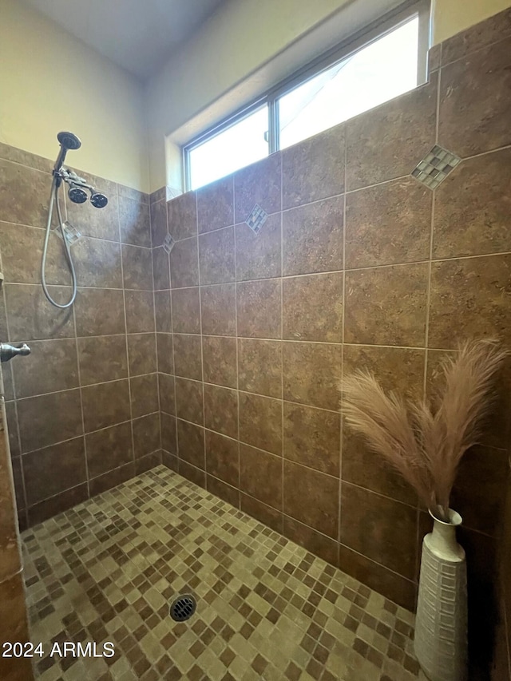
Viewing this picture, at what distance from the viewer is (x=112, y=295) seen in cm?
162

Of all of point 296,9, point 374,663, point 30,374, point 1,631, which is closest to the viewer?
point 1,631

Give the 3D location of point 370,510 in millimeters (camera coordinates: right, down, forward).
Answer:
(440, 653, 1031)

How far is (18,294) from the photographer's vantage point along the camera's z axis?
129 cm

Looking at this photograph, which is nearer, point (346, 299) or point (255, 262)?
point (346, 299)

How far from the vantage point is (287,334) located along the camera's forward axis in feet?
3.92

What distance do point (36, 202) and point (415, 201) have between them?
1.67m

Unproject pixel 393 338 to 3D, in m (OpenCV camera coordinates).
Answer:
(0.48, -0.01, 0.94)

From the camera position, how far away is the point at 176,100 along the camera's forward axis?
154 cm

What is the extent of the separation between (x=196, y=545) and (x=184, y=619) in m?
0.31

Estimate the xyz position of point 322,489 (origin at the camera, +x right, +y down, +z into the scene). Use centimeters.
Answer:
(29, 64, 115)

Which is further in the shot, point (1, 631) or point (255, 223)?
point (255, 223)

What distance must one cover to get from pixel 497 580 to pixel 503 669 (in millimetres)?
196

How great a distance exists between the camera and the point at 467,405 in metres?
0.74

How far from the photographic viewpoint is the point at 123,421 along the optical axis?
1.70m

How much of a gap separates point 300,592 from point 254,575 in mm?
193

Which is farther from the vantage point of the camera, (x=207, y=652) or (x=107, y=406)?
(x=107, y=406)

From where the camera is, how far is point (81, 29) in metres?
1.35

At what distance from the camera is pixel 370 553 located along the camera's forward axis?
41.2 inches

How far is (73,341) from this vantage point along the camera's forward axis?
1.48m

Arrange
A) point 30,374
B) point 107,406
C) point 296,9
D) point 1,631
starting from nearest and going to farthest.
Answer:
point 1,631 → point 296,9 → point 30,374 → point 107,406

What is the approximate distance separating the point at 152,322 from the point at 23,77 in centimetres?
131

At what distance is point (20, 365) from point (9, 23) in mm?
1552
